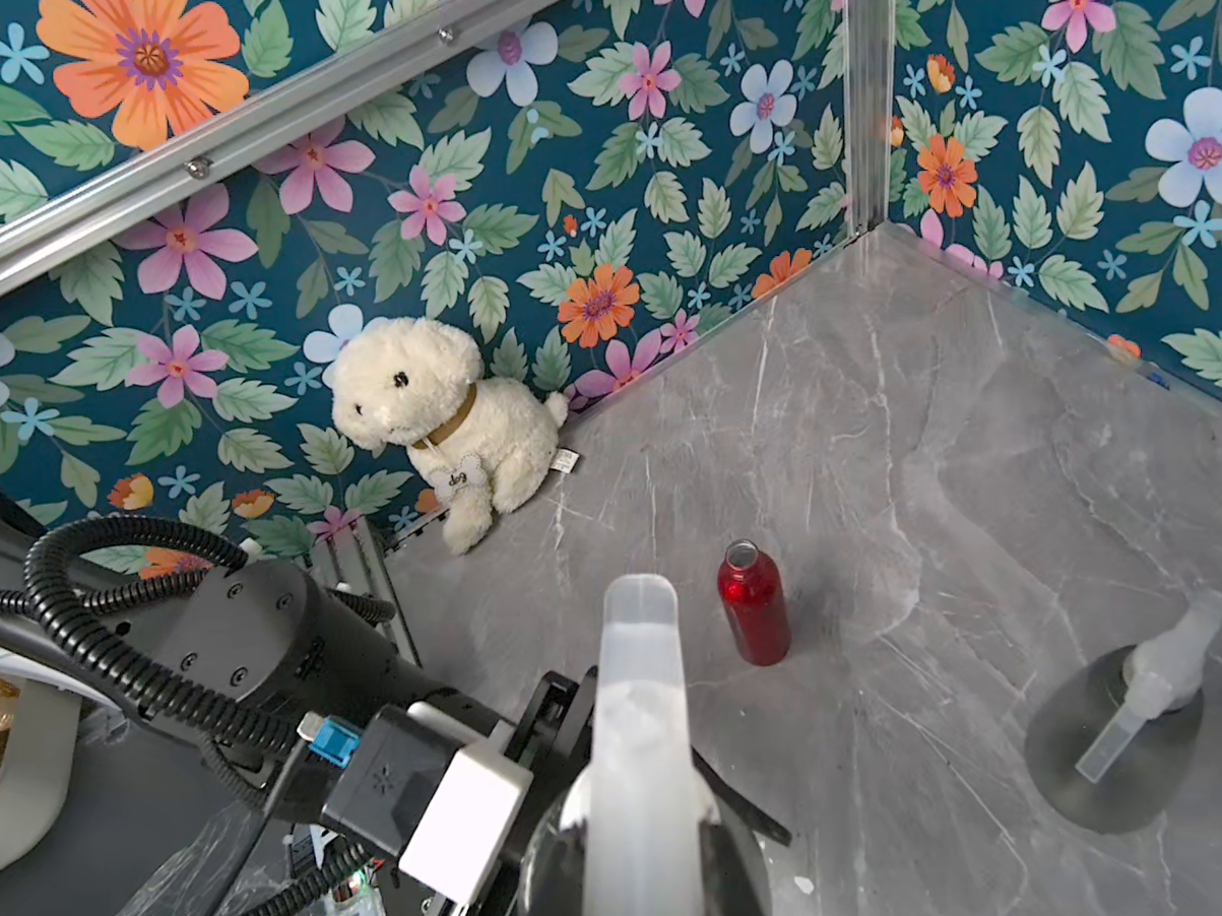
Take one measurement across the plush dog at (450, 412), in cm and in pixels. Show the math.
Physical span ≈ 22.3 cm
Opposite edges: (369, 324), (529, 497)
Span in the image = sqrt((529 - 369)^2 + (497 - 324)^2) = 236 px
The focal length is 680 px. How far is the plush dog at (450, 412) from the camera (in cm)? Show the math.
Depth = focal length * physical span / span in the image = 680 * 22.3 / 236 = 64.3 cm
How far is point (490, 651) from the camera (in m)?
0.645
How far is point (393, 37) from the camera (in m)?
0.526
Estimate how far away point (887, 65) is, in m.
0.741
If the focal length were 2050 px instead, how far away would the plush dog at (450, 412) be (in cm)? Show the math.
Depth = focal length * physical span / span in the image = 2050 * 22.3 / 236 = 193.7 cm
